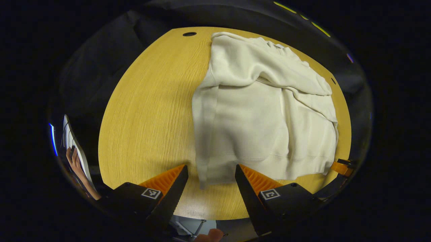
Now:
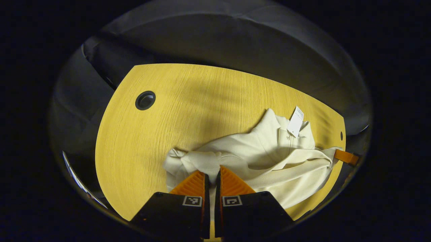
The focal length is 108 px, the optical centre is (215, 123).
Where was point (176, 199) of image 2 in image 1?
on the gripper
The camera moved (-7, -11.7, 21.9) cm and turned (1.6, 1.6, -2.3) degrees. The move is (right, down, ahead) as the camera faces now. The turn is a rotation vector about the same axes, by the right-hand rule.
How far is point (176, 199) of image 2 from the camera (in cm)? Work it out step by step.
Same point in image 1: it moves with the camera, so can't triangulate
Depth by eye ≈ 5.9 cm
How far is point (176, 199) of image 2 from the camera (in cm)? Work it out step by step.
Same point in image 1: it moves with the camera, so can't triangulate
Depth by eye ≈ 6.0 cm
